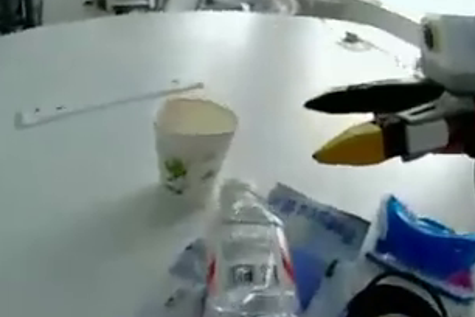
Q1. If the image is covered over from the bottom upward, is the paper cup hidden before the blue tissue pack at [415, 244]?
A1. No.

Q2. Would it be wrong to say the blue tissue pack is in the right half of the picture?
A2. No.

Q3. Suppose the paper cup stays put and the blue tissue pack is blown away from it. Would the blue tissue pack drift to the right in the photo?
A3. Yes.

